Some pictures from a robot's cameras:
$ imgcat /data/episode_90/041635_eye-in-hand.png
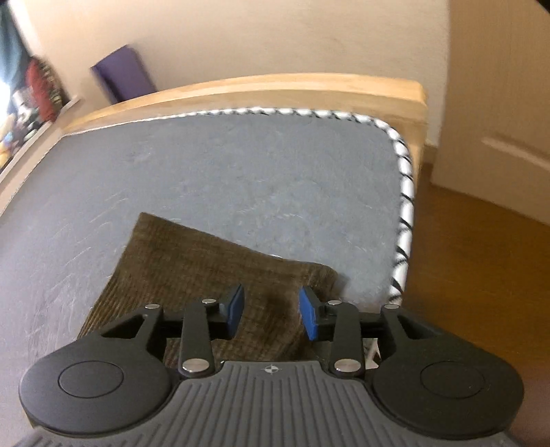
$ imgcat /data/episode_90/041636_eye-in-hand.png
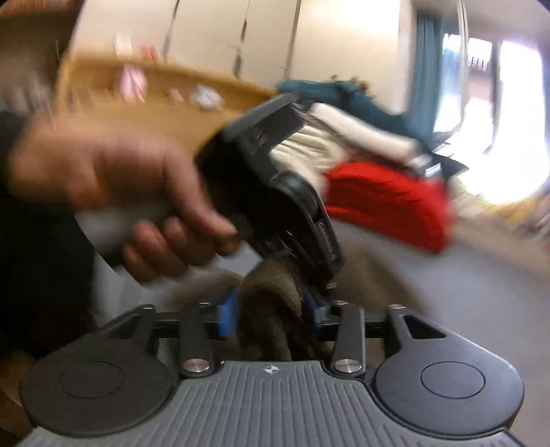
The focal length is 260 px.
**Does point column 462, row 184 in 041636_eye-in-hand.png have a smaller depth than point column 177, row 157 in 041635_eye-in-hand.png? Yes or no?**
no

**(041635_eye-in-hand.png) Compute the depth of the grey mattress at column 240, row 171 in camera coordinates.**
approx. 13.1 inches

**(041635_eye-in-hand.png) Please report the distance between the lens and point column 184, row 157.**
approx. 15.5 inches

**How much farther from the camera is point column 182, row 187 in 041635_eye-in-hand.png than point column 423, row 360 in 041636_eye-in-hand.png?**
11.5 inches

